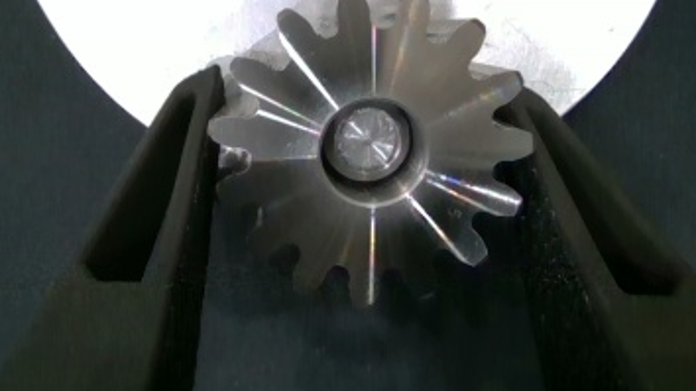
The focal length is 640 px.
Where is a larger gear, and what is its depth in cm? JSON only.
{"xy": [368, 134], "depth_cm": 10.2}
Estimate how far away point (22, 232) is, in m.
0.14
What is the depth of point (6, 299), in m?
0.14
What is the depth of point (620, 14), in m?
0.13
